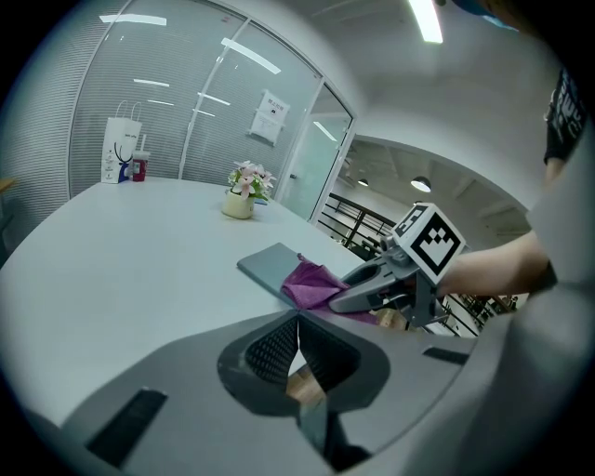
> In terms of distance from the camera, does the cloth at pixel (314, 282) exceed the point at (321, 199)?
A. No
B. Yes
A
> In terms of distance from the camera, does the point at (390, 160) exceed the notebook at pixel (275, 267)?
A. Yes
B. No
A
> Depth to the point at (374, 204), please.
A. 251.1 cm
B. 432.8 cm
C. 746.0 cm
B
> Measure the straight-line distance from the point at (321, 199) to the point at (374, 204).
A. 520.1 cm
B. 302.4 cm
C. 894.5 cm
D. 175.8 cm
B
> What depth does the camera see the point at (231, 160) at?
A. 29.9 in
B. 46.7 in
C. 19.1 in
B
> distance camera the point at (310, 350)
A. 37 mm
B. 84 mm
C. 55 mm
B
